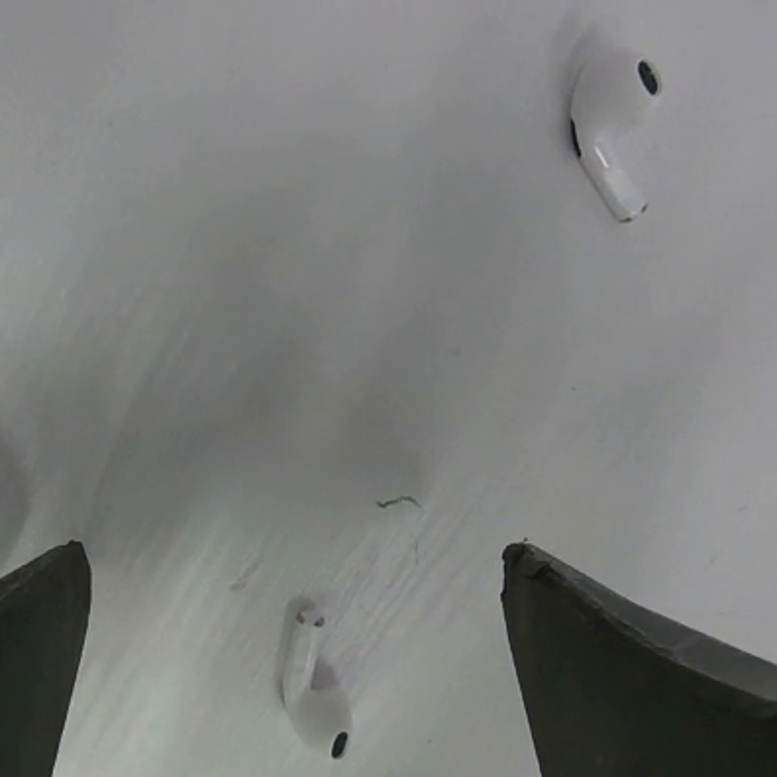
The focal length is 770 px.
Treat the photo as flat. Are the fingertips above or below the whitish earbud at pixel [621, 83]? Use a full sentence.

The fingertips appear below the whitish earbud at pixel [621, 83] in the photo.

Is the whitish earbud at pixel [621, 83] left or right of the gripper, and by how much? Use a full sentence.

The sideways correction needed to align the end effector with the whitish earbud at pixel [621, 83] is 62 millimeters to the right.

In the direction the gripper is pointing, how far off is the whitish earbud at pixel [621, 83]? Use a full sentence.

The along-axis distance from the fingertips to the whitish earbud at pixel [621, 83] works out to 65 millimeters.

